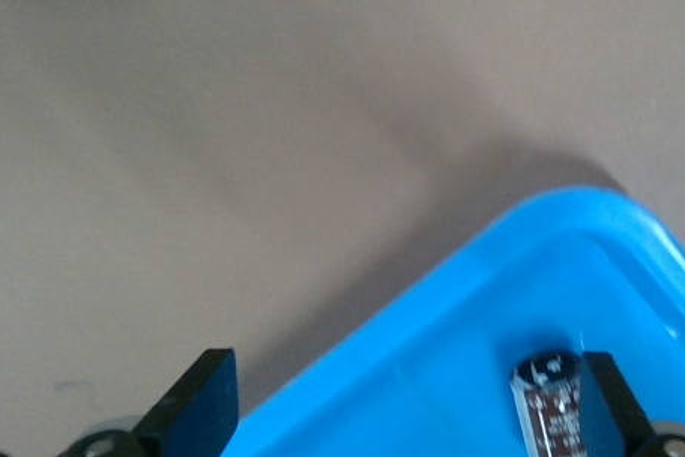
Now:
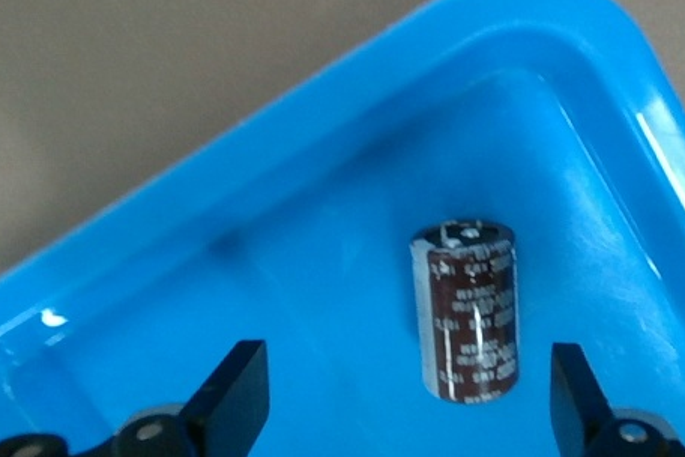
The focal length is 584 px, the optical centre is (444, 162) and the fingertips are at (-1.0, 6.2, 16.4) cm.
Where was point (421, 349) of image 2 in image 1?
out of view
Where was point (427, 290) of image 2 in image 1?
[527, 418]
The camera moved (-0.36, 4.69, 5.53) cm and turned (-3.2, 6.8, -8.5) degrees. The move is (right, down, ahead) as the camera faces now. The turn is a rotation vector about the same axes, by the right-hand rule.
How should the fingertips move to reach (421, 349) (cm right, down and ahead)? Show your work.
In image 1: out of view, so can't triangulate
Depth: about 17.1 cm
Right of the camera = (x - centre x) * depth / focal length = (421 - 444) * 17.1 / 584 = -0.7 cm
Down from the camera = (y - centre y) * depth / focal length = (349 - 162) * 17.1 / 584 = 5.5 cm
Offset = (right, down, depth) - fingertips = (-0.7, 5.5, 17.1) - (-1.0, 6.2, 16.4) = (0.3, -0.7, 0.7) cm
Between the fingers? maybe
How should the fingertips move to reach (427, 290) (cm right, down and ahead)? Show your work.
In image 1: (527, 418)
Lens distortion: small
With the camera's turn undone = (527, 418) rotated by (3.2, -6.8, 8.5) degrees = (421, 383)
Disparity in y = 383 - 290 = 93 px
Pixels from centre = 383 - 162 = 221 px
Depth = (focal length * move down - pixels from centre * move ahead) / disparity = (584 * 4.69 - 221 * 5.53) / 93 = (2738.96 - 1222.13) / 93 = 1516.83 / 93 = 16.3 cm
Right of the camera = (x - centre x) * depth / focal length = (427 - 444) * 16.3 / 584 = -0.5 cm
Down from the camera = (y - centre y) * depth / focal length = (290 - 162) * 16.3 / 584 = 3.6 cm
Offset = (right, down, depth) - fingertips = (-0.5, 3.6, 16.3) - (-1.0, 6.2, 16.4) = (0.5, -2.6, -0.1) cm
Between the fingers? no
